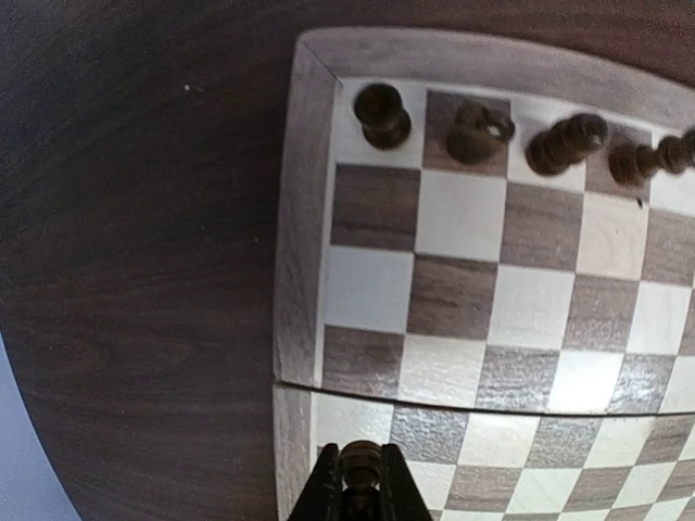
Operator: Can you tell how far the spot at pixel [324, 390] is from the camera? [centimetres] Return JSON.
Robot: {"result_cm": 14.4}
Operator: Camera distance of the board at [302, 217]? [centimetres] Return JSON.
Robot: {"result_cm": 13.3}
Operator: Range to the spot at pixel [356, 238]? [centimetres] Return JSON.
Robot: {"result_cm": 13.1}
Operator: From this vantage point, how far off is the spot at pixel [319, 494]? [centimetres] Return JSON.
Robot: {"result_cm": 6.7}
Operator: What's the range from the camera to the spot at pixel [159, 61]? [centimetres] Return JSON.
Robot: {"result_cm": 16.0}
Operator: How far does the spot at pixel [630, 153] lie from the point of view of this shot? [centimetres] Return JSON.
Robot: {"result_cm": 9.8}
Operator: How far off is the spot at pixel [503, 366] from whoever took this picture? [centimetres] Return JSON.
Robot: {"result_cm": 12.9}
